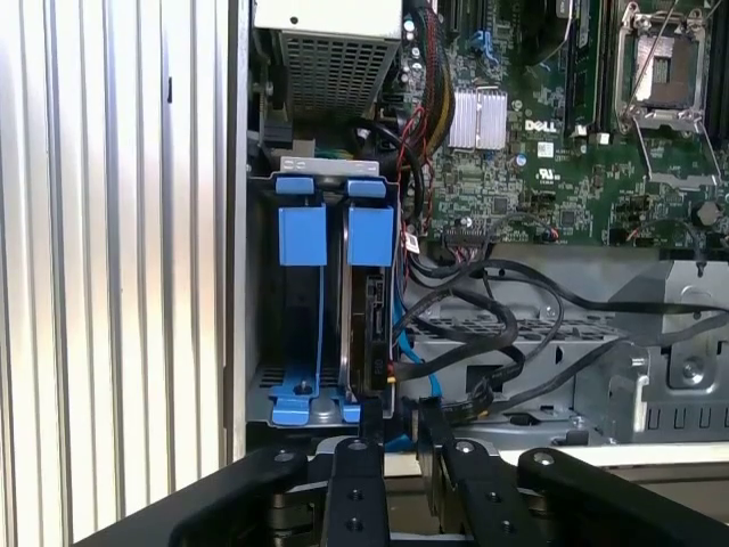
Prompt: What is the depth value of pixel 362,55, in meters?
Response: 0.205 meters.

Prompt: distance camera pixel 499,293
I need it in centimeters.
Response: 37.3 centimeters.

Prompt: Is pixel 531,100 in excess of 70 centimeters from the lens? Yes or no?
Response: No.

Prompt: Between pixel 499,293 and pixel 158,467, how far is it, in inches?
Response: 11.7 inches.

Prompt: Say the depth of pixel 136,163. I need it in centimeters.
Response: 32.4 centimeters.

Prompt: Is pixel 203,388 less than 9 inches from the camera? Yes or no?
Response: No.

